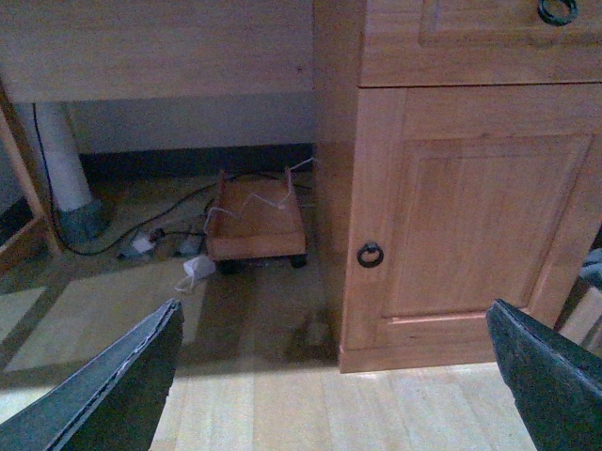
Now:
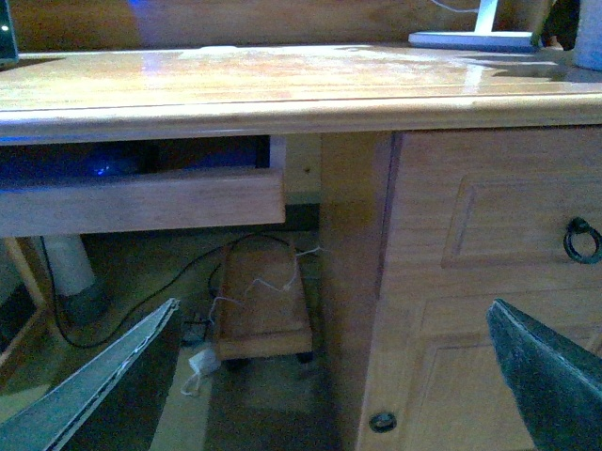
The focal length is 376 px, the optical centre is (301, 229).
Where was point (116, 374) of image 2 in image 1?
on the gripper
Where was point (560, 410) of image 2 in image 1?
on the gripper
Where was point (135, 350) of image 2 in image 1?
on the gripper
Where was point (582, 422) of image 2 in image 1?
on the gripper
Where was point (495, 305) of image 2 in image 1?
on the gripper
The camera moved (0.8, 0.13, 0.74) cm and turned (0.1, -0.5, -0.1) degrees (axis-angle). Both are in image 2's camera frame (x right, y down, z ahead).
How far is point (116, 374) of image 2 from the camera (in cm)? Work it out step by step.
Same point in image 1: it moves with the camera, so can't triangulate
Depth ≈ 7.1 cm
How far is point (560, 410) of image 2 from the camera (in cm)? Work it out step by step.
Same point in image 1: it moves with the camera, so can't triangulate
Depth ≈ 7.7 cm
